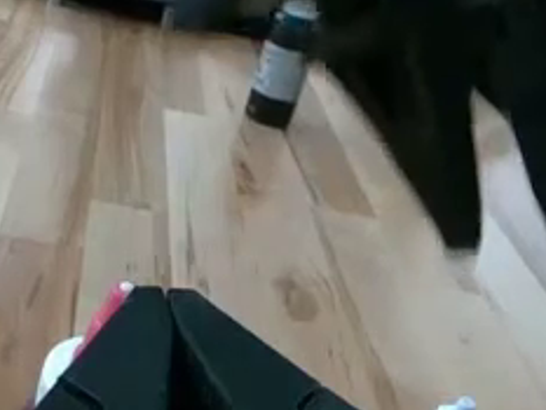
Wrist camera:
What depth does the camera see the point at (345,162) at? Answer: 55.3 centimetres.
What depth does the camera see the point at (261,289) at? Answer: 39.1 centimetres.
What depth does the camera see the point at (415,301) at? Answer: 42.9 centimetres.
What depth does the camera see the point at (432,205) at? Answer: 25.2 centimetres.
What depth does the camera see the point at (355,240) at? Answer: 46.4 centimetres.
